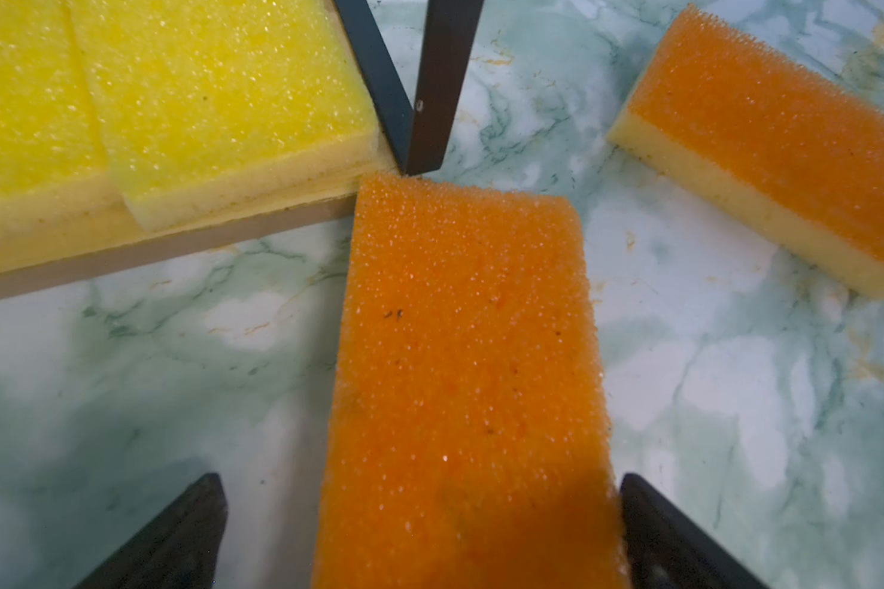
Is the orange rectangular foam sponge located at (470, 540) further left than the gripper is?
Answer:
No
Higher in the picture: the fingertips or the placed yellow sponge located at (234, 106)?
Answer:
The placed yellow sponge located at (234, 106)
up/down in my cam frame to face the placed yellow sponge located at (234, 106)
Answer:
up
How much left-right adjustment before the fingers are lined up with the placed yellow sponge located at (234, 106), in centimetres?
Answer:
4.8 to the left
